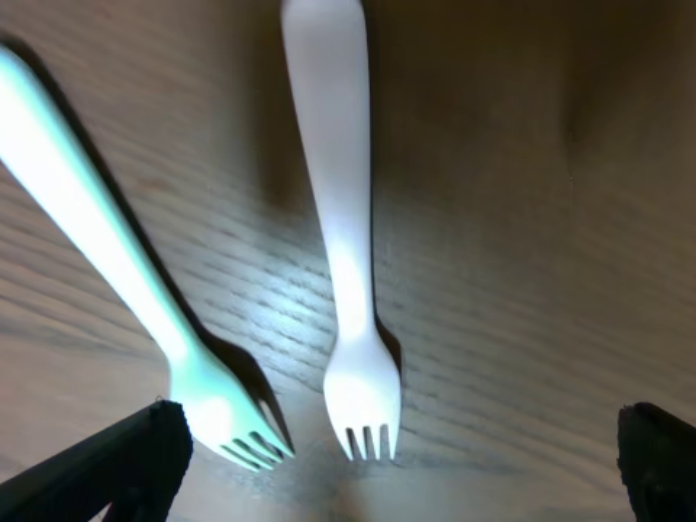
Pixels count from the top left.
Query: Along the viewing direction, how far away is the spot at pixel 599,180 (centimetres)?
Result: 14 centimetres
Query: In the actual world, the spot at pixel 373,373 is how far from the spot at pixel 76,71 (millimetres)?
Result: 128 millimetres
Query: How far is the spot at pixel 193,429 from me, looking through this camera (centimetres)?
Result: 17 centimetres
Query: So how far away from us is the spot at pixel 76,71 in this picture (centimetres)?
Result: 14 centimetres
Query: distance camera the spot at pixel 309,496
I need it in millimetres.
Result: 189 millimetres
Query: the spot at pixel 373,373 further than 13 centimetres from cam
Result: yes
